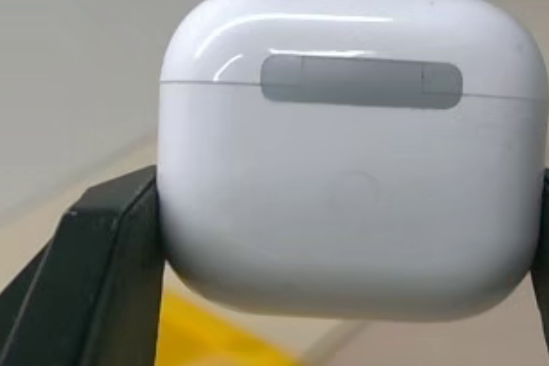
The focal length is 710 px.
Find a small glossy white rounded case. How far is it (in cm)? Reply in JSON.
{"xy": [352, 133], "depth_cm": 8.6}
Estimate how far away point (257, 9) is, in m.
0.088
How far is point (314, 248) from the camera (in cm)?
8.5
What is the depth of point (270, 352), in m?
0.208
